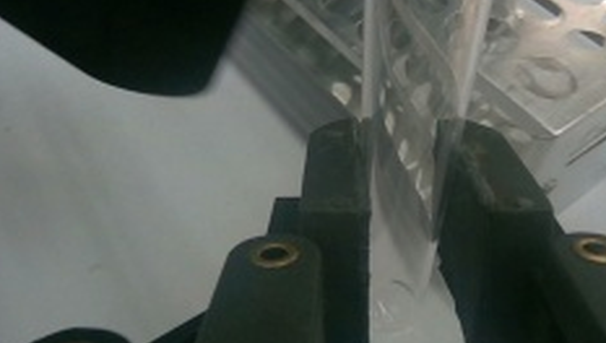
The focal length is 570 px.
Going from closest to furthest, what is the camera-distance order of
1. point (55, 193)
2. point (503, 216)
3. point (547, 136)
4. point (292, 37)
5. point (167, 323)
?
1. point (503, 216)
2. point (547, 136)
3. point (167, 323)
4. point (55, 193)
5. point (292, 37)

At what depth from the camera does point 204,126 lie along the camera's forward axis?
243 millimetres

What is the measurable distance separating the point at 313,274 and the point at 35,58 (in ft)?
0.783

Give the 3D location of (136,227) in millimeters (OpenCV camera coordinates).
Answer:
(-59, 20, 210)

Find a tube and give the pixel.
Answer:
[414, 58]

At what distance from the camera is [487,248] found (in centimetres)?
7.6

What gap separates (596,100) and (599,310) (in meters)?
0.113

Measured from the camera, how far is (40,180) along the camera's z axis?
0.731 feet

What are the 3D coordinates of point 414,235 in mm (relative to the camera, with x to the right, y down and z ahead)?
(19, 11, 94)

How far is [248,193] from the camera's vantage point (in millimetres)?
221

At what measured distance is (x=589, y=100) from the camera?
15.3 centimetres

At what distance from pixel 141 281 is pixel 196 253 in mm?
20

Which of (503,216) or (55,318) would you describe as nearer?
(503,216)

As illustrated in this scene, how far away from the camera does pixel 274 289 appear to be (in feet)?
0.219

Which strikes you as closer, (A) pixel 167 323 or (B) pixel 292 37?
(A) pixel 167 323

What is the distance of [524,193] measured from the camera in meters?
0.078

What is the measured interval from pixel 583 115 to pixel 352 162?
9.5 cm

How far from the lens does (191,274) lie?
0.199 meters
